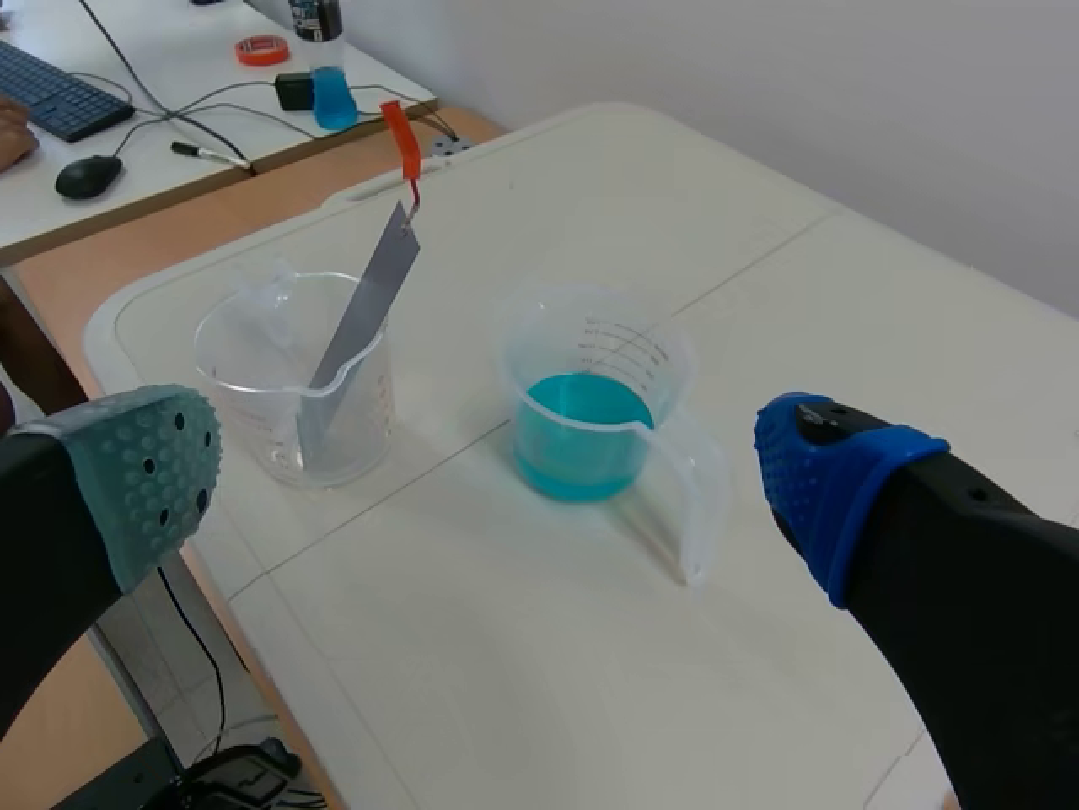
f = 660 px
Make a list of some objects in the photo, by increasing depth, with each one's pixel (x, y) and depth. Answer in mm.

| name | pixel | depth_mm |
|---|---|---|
| measuring cup | [260, 350] | 352 |
| measuring cup | [595, 385] | 381 |
| black computer mouse | [88, 178] | 880 |
| plastic bottle | [317, 24] | 915 |
| black keyboard | [63, 105] | 1017 |
| black power adapter | [294, 90] | 1034 |
| red tape roll | [260, 51] | 1171 |

